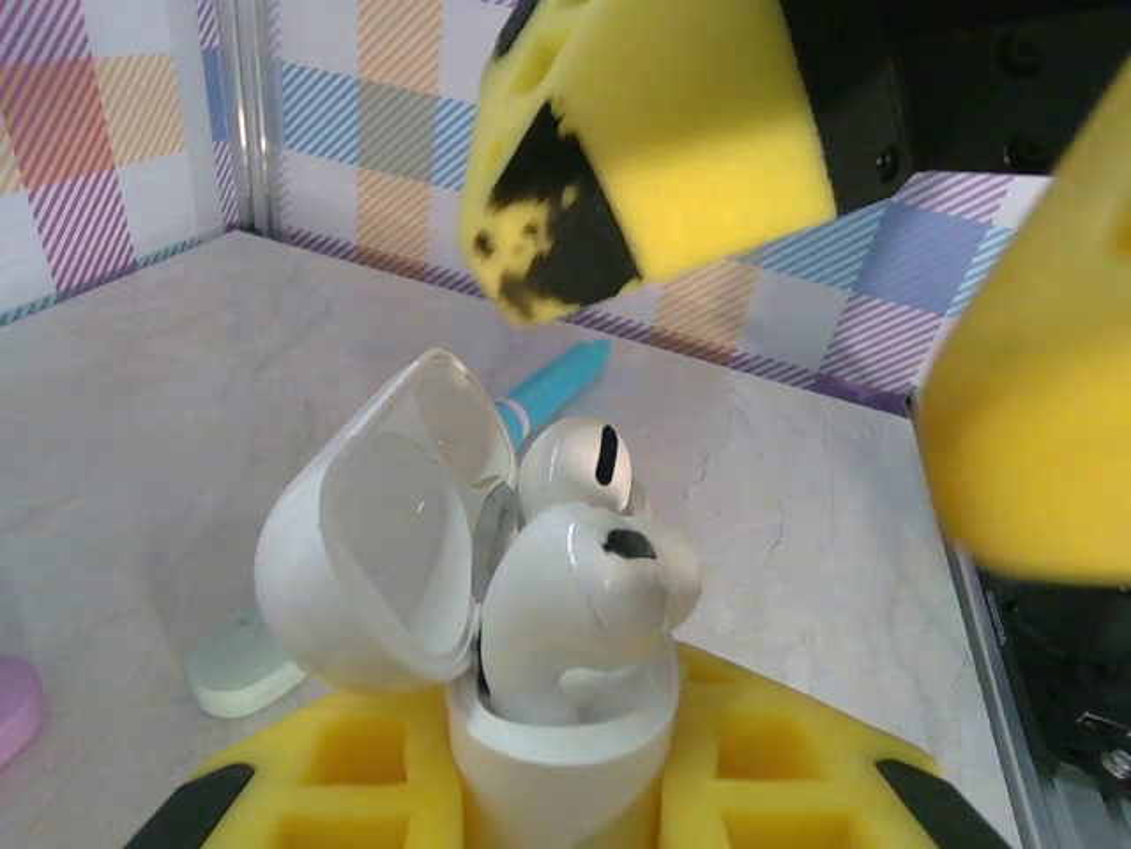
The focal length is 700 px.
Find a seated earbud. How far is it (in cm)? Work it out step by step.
Location: (575, 460)
Endpoints: (519, 472), (630, 461)
Apparent size = √((630 - 519)² + (472 - 461)²) = 112 px
True size ≈ 1.4 cm
Distance = focal length · true size / apparent size = 700 · 1.4 / 112 = 8.7 cm
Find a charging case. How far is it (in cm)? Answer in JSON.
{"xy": [366, 540], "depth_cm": 5.6}
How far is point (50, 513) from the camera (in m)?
0.38
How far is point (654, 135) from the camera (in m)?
0.09
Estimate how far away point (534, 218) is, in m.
0.08
